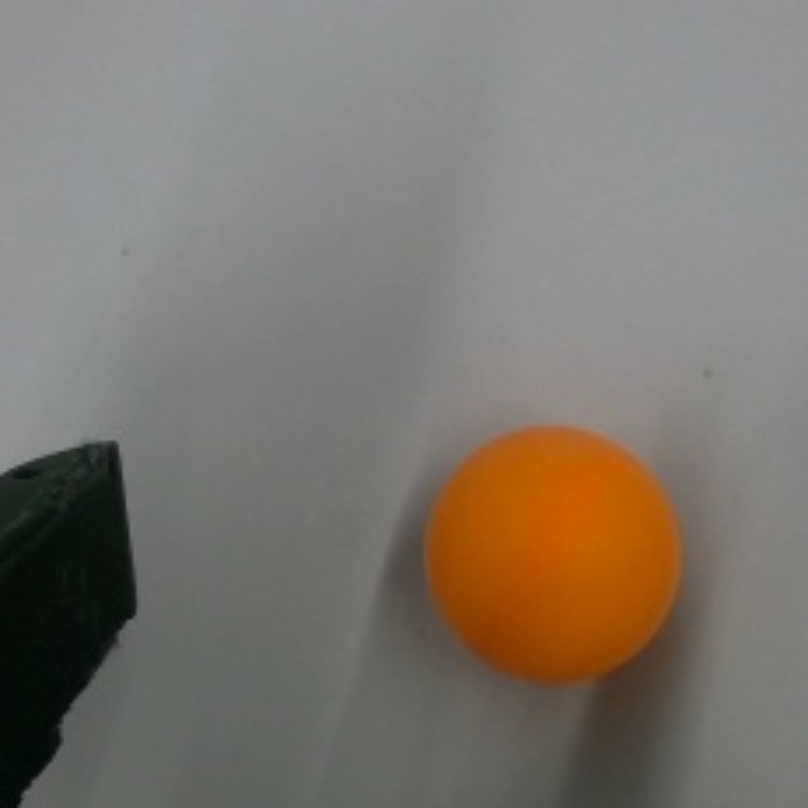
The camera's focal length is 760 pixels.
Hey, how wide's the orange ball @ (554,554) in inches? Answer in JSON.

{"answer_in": 1.5}

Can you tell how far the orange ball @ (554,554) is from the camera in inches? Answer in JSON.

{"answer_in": 4.3}

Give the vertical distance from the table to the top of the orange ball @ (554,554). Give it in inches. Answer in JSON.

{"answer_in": 1.4}

